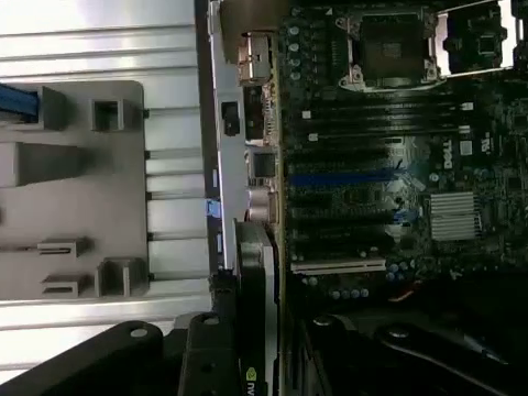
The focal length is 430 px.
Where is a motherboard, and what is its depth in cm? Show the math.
Location: (409, 142)
Endpoints: (392, 8), (421, 281)
Span in the image = sqrt((421 - 392)^2 + (281 - 8)^2) = 275 px
Actual span ≈ 26.1 cm
Distance = focal length * actual span / span in the image = 430 * 26.1 / 275 = 40.8 cm
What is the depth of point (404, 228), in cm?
41.1
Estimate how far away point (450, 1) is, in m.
0.404
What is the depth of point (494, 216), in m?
0.413
